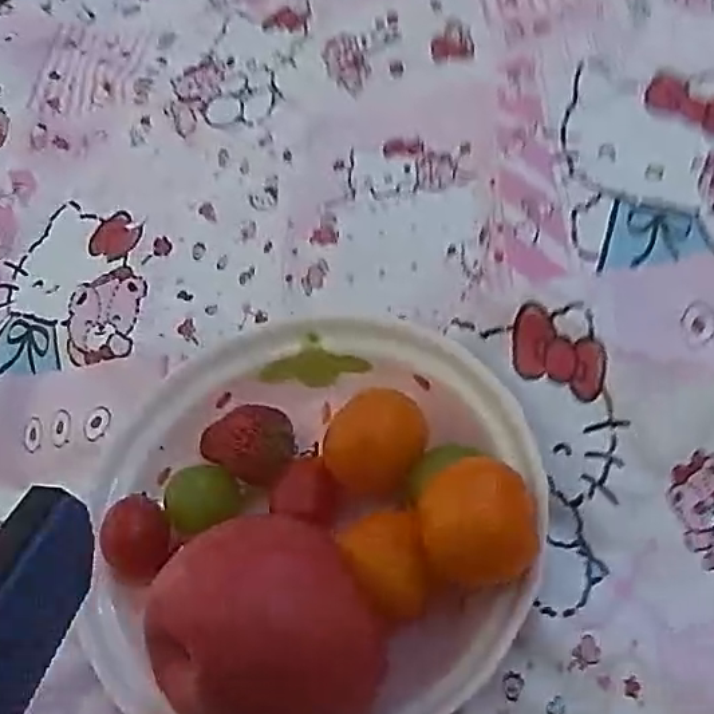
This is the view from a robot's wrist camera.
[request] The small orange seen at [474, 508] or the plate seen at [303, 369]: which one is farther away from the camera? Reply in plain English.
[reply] As for the small orange seen at [474, 508] and the plate seen at [303, 369], the farther away is the plate.
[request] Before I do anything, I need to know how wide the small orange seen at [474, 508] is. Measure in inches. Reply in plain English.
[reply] The physical width of the small orange seen at [474, 508] comes out to 1.6 in.
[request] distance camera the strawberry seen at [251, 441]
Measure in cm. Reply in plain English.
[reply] The camera sees the strawberry seen at [251, 441] at a depth of 33.1 cm.
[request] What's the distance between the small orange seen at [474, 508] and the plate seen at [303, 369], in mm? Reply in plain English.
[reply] Straight-line distance, the small orange seen at [474, 508] to the plate seen at [303, 369]: 129 mm.
